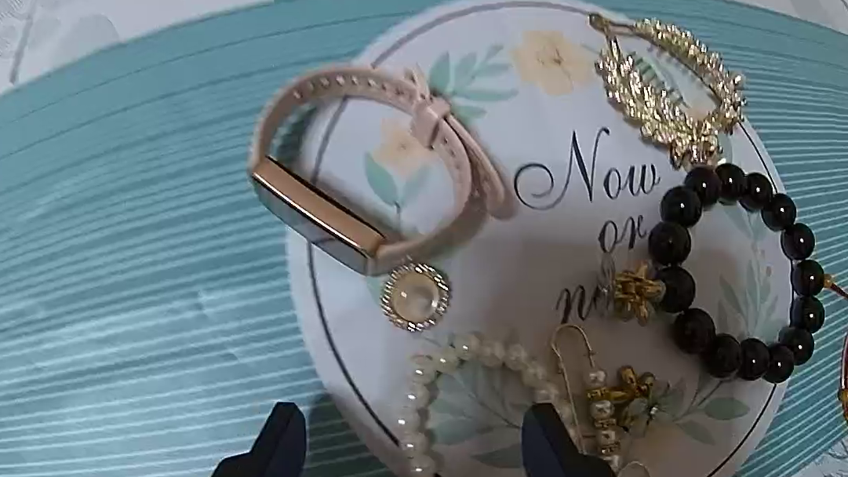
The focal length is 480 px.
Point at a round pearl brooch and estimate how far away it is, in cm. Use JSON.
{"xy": [415, 296], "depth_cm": 14.3}
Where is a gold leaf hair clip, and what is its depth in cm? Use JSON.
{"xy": [670, 83], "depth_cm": 16.7}
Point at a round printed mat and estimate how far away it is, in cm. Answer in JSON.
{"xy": [536, 248], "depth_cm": 14.9}
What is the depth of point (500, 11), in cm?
16.6
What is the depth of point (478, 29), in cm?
16.3
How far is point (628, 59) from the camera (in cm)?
16.6
